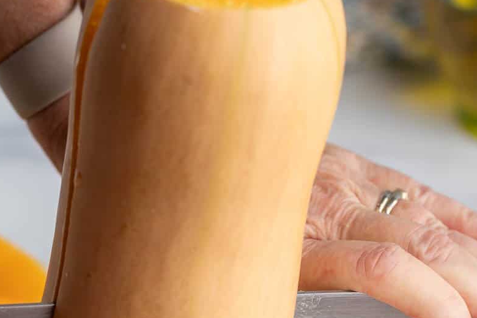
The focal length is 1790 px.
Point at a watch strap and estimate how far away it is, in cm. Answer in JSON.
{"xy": [41, 67], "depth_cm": 80.4}
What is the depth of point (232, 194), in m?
0.573
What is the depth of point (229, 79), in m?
0.551
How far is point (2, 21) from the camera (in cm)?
80.6
